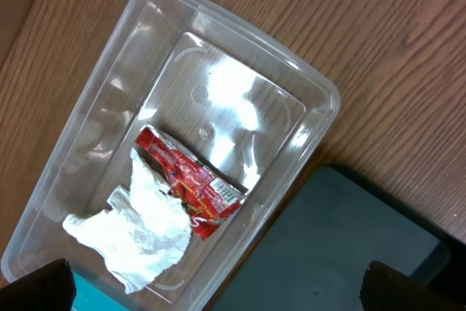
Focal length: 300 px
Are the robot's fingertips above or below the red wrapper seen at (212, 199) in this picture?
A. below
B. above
A.
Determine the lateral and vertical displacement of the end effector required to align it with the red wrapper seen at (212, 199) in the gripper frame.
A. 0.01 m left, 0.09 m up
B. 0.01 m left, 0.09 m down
B.
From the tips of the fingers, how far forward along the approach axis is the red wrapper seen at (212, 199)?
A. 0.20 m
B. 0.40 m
A.
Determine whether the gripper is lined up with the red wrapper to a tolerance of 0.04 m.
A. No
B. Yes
A.
